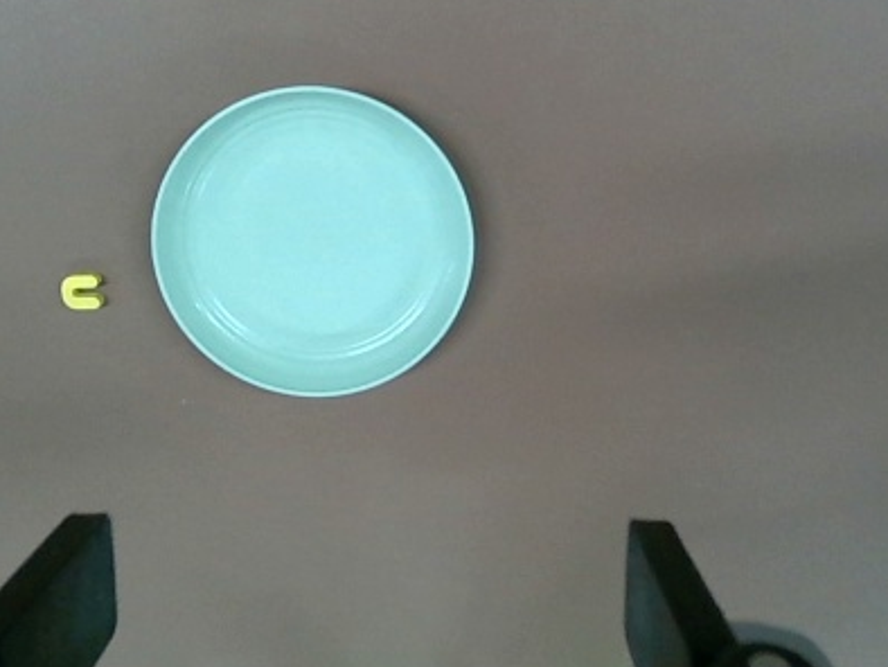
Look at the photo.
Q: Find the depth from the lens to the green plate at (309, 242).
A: 56.0 cm
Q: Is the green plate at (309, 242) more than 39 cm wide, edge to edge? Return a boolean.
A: false
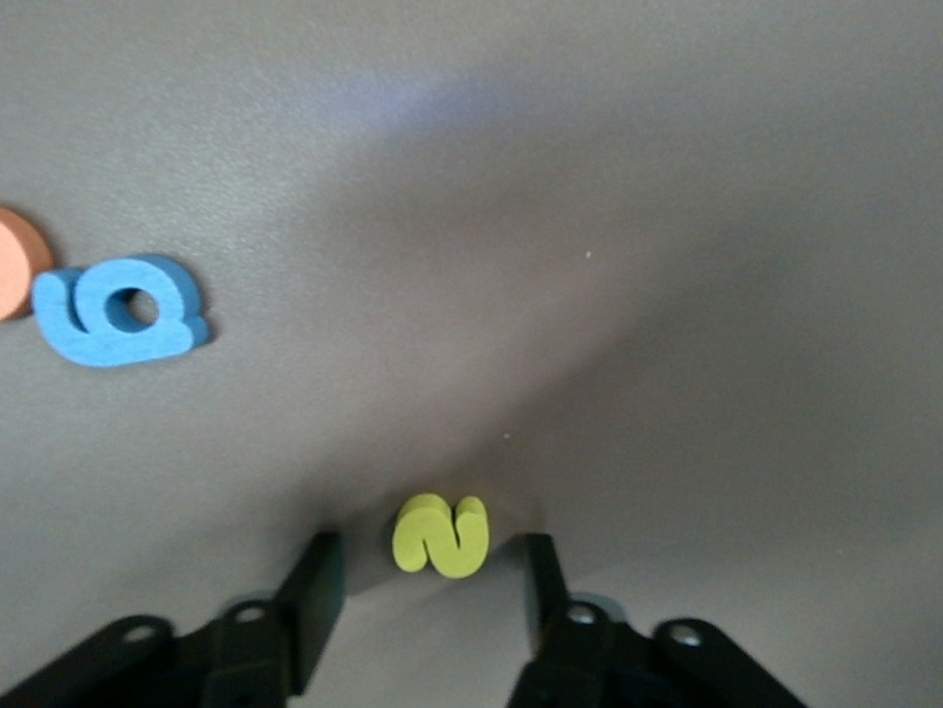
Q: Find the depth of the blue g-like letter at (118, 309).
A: 13.2 cm
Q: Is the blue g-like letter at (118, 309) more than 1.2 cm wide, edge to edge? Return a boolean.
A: true
